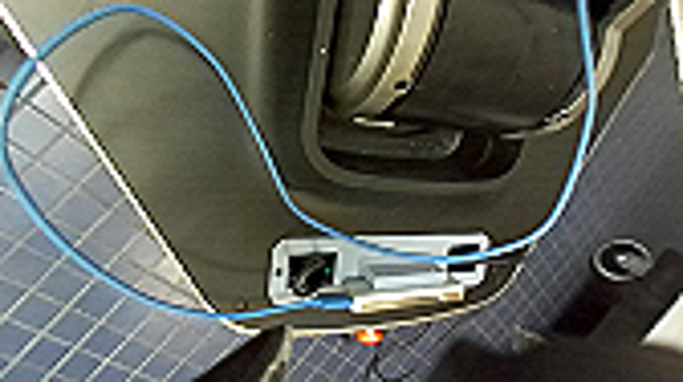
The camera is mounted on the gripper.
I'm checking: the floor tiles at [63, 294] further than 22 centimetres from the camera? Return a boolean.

true

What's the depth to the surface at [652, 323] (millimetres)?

Maybe 908 millimetres.

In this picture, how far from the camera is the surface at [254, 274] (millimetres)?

Maybe 274 millimetres.

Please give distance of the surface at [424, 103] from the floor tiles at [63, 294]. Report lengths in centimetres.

Roughly 59.9 centimetres.

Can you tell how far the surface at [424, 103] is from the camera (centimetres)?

22.5 centimetres, roughly.

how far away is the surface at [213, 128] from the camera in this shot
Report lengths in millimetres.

Roughly 242 millimetres from the viewpoint.

